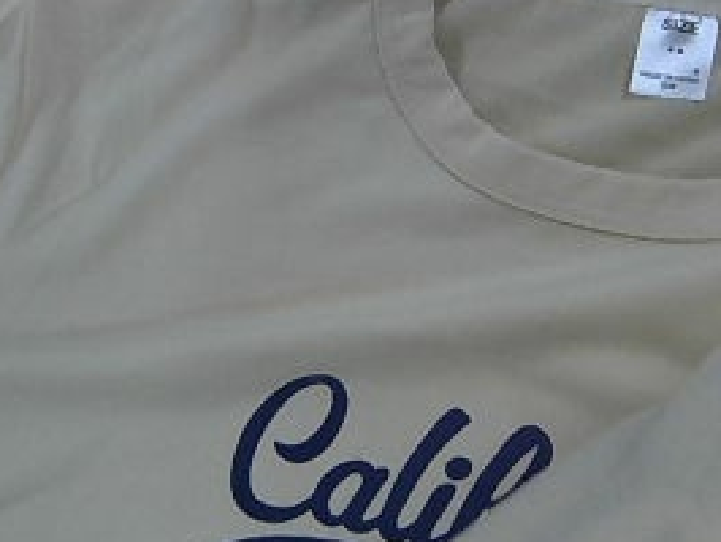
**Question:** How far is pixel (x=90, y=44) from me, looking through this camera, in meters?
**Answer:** 0.400m.

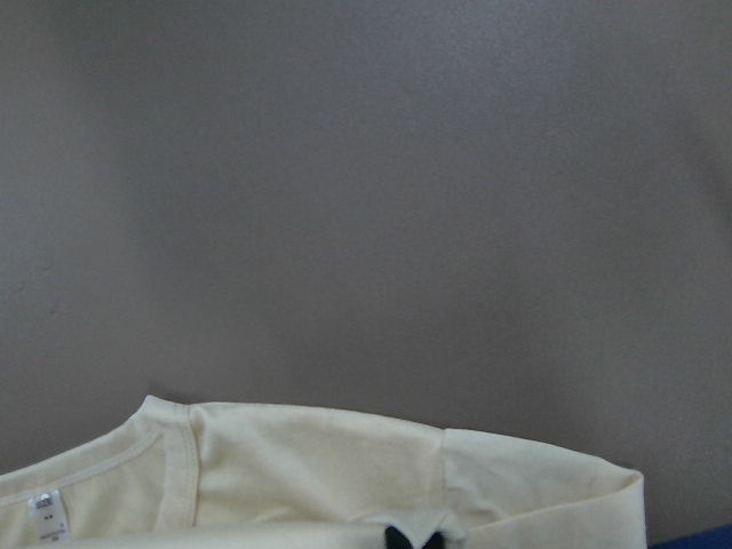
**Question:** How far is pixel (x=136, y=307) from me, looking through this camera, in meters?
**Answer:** 0.246m.

